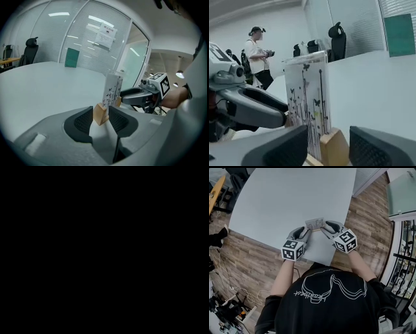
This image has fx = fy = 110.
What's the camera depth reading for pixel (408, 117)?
15.9cm
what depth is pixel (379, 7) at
75.5cm
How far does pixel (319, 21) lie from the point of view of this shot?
255.8cm
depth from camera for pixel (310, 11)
300.0cm
